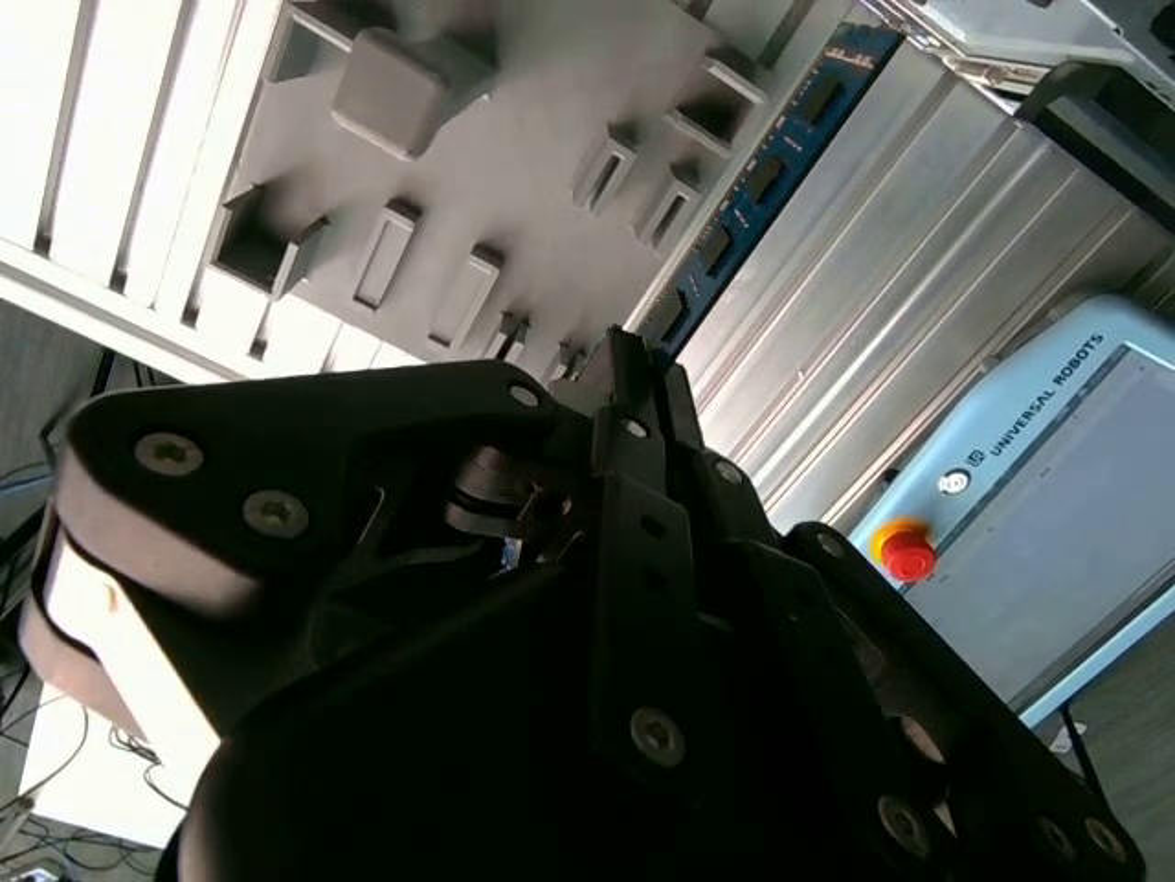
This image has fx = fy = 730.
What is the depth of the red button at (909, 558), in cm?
42.1
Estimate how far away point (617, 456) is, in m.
0.12
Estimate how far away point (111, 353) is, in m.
1.07
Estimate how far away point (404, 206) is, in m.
0.36
